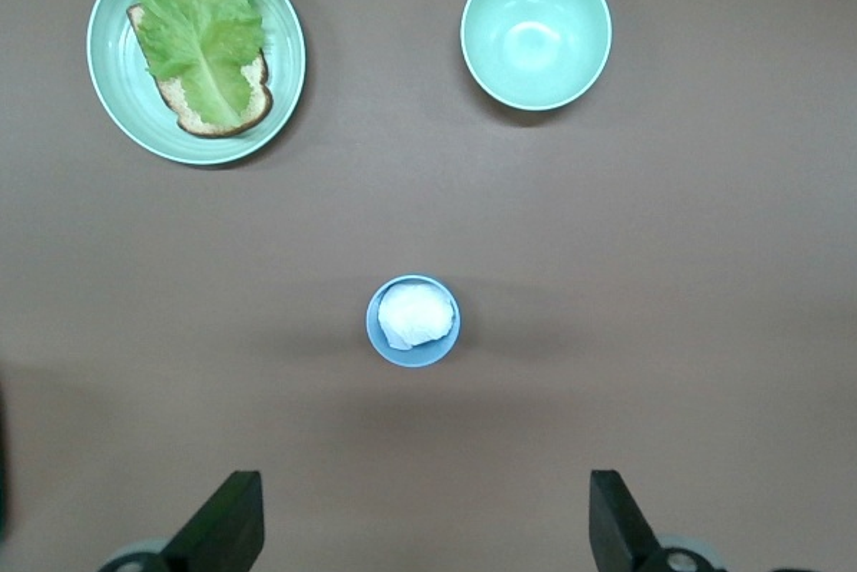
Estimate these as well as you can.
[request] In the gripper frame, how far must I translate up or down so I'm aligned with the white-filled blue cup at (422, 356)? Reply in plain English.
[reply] The up/down offset of the white-filled blue cup at (422, 356) from the tool axis, in the gripper frame, is 4.6 centimeters down.
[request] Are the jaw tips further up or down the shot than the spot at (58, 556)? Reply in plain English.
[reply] The jaw tips are further up in the shot.
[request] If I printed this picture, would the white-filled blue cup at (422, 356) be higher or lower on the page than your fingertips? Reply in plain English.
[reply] In the picture, the white-filled blue cup at (422, 356) appears higher than the fingertips.
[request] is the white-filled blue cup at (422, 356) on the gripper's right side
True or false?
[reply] False.
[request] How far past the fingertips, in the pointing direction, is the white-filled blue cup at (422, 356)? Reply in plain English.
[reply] The white-filled blue cup at (422, 356) lies ahead of the gripper tips, along the gripper axis, by 35.0 centimeters.
